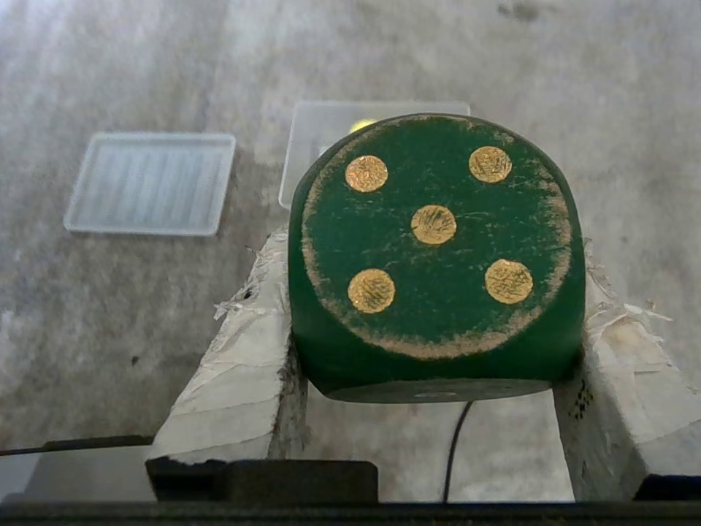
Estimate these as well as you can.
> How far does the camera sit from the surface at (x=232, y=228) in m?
0.76
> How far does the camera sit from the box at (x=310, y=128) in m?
0.79
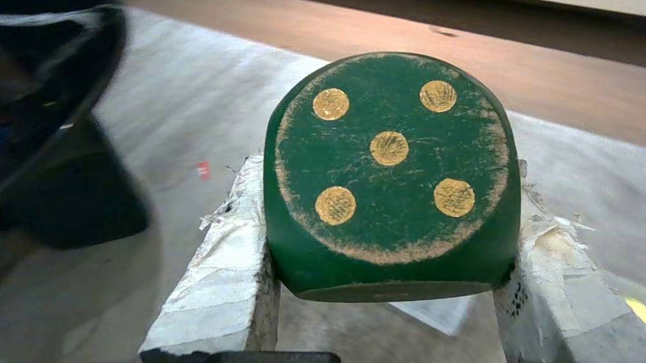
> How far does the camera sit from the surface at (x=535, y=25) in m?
1.22
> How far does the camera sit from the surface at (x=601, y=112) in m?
0.95
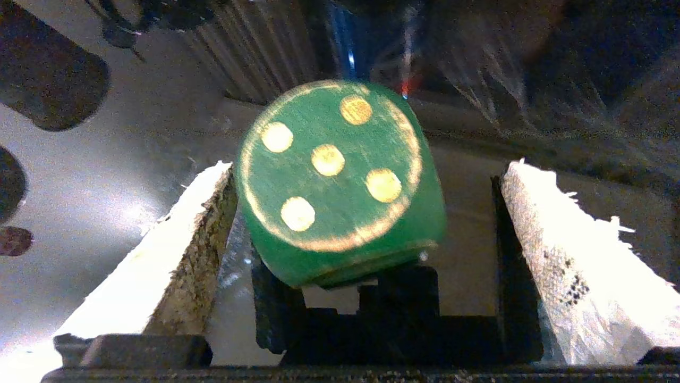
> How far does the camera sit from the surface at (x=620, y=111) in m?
0.13
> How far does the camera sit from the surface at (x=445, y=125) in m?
0.14
